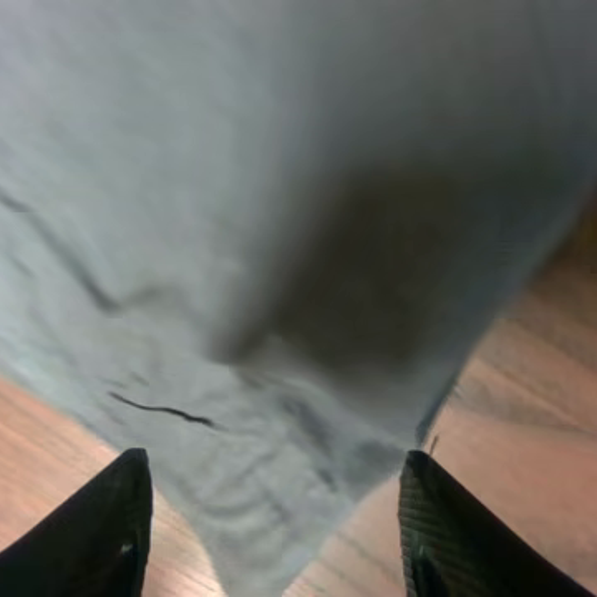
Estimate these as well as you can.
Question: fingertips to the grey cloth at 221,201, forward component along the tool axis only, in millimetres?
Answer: 55 mm

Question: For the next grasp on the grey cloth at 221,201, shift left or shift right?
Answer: left

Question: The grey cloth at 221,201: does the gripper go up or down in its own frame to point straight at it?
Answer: up

